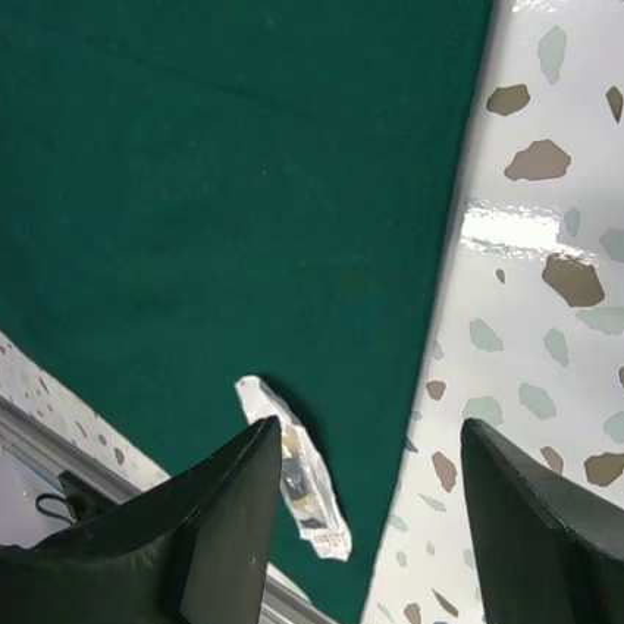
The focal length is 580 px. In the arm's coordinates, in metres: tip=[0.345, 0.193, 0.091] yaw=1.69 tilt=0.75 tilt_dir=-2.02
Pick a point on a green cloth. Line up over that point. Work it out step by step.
Green cloth: pixel (190, 197)
Going straight down, the gripper lands at: (512, 326)
Gap right in the image ≈ -0.172 m
Gap up in the image ≈ 0.023 m
Image right, in the arm's axes = (cos(yaw), sin(yaw)) = (cos(1.69), sin(1.69)) = (-0.119, 0.993)
Image up, in the arm's axes = (-sin(yaw), cos(yaw)) = (-0.993, -0.119)
Move = gap right × image right + gap up × image up = -0.172 × (-0.119, 0.993) + 0.023 × (-0.993, -0.119) = (-0.002, -0.174) m
Target = tip + move = (0.345, 0.193) + (-0.002, -0.174) = (0.343, 0.019) m
Distance to move = √((-0.002)² + (-0.174)²) = 0.174 m
Lined up to begin with (within 0.02 m)? 0.174 ≥ 0.02, so no
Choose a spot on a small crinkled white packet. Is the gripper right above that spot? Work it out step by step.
Small crinkled white packet: pixel (307, 491)
Going straight down, the gripper lands at: (512, 326)
Gap right in the image ≈ -0.106 m
Gap up in the image ≈ -0.130 m
Image right, in the arm's axes = (cos(yaw), sin(yaw)) = (cos(1.69), sin(1.69)) = (-0.119, 0.993)
Image up, in the arm's axes = (-sin(yaw), cos(yaw)) = (-0.993, -0.119)
Move = gap right × image right + gap up × image up = -0.106 × (-0.119, 0.993) + (-0.130) × (-0.993, -0.119) = (0.142, -0.090) m
Target = tip + move = (0.345, 0.193) + (0.142, -0.090) = (0.487, 0.103) m
Distance to move = √(0.142² + (-0.090)²) = 0.168 m
Lined up (within 0.02 m)? 0.168 ≥ 0.02, so no
